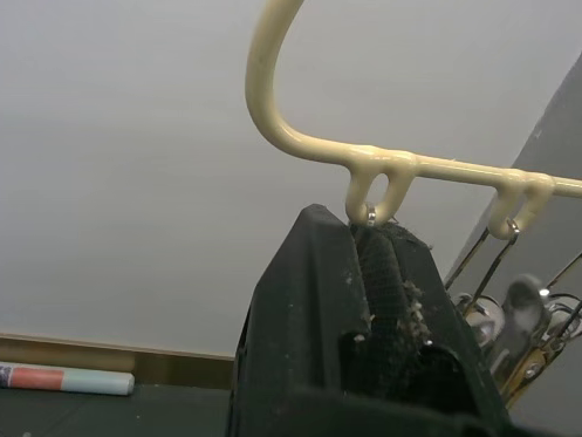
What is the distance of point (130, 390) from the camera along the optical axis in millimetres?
975

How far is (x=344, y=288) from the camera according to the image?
0.068 meters

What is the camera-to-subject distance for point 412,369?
6.3 centimetres

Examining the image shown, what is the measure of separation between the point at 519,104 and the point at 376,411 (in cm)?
85.6

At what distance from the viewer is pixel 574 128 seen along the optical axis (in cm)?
72.9

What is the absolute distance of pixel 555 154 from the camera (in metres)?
0.763

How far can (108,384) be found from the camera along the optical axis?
0.944m

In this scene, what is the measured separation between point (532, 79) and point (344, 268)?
32.97 inches

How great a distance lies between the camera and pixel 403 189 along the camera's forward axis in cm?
9.5

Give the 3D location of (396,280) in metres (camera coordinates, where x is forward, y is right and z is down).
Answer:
(0.070, 0.016, 0.009)

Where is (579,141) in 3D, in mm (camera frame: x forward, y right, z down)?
(723, 469, -125)

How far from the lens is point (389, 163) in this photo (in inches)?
3.59

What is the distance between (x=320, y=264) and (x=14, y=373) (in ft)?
3.397

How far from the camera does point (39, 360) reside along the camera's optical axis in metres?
0.914

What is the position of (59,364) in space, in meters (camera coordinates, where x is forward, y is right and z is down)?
(0.926, -0.459, 0.290)

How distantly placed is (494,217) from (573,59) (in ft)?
2.657
